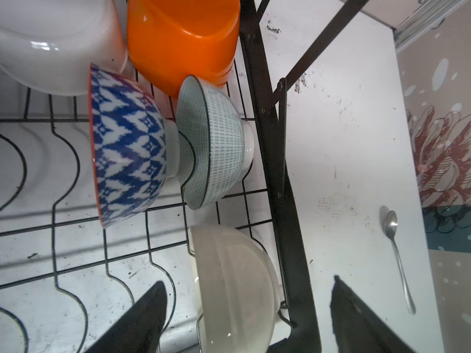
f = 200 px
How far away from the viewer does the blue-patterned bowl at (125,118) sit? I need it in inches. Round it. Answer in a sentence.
The z-distance from the camera to the blue-patterned bowl at (125,118) is 5 inches.
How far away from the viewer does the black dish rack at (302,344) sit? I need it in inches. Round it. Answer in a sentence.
The z-distance from the camera to the black dish rack at (302,344) is 8 inches.
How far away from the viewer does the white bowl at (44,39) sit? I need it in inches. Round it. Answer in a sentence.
The z-distance from the camera to the white bowl at (44,39) is 6 inches.
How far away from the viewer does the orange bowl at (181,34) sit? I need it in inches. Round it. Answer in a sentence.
The z-distance from the camera to the orange bowl at (181,34) is 7 inches.
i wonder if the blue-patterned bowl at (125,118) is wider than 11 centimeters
no
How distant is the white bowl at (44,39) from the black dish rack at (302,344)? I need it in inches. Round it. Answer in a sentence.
Going straight from the black dish rack at (302,344) to the white bowl at (44,39) covers 14 inches.
